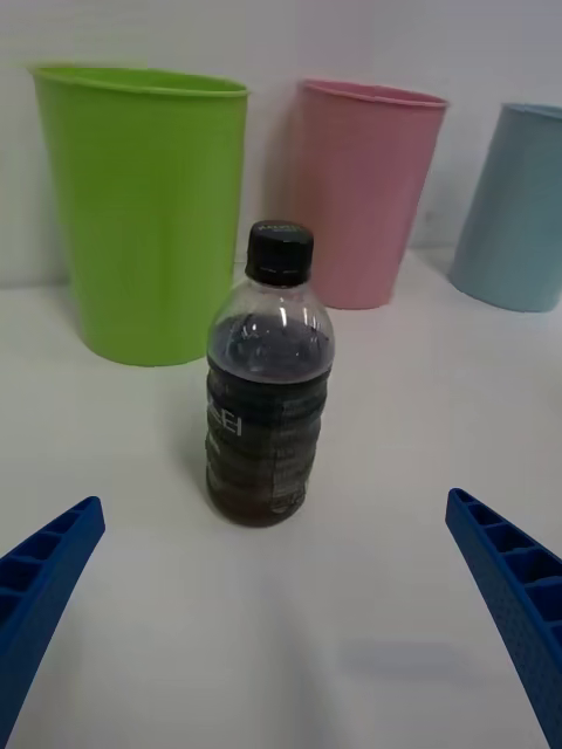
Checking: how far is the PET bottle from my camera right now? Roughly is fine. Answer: 23cm
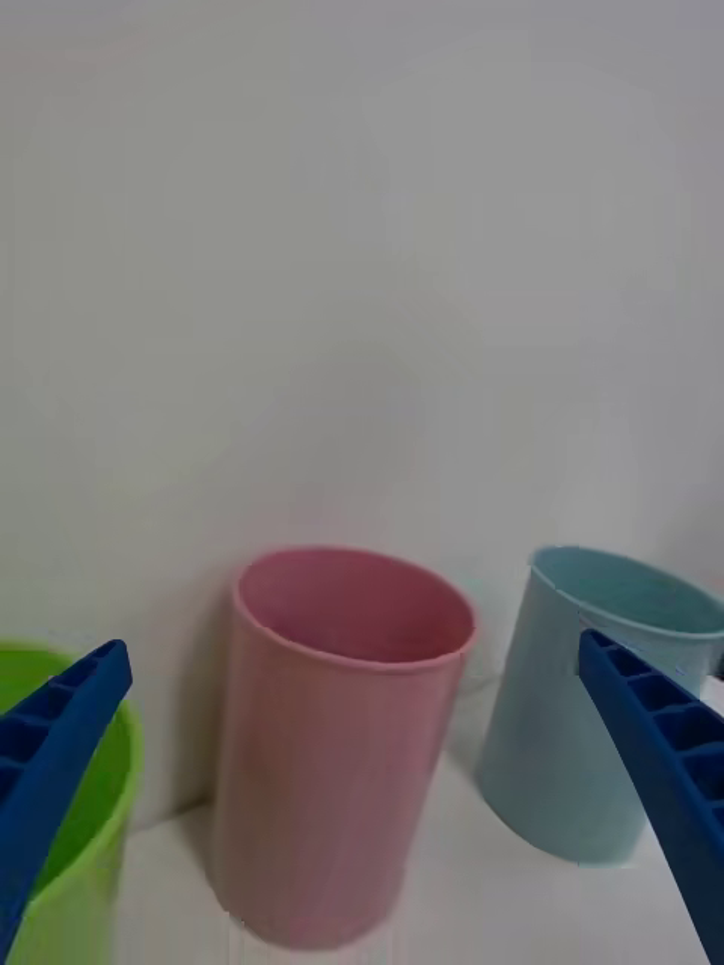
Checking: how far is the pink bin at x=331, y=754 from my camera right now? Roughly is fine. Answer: 34cm
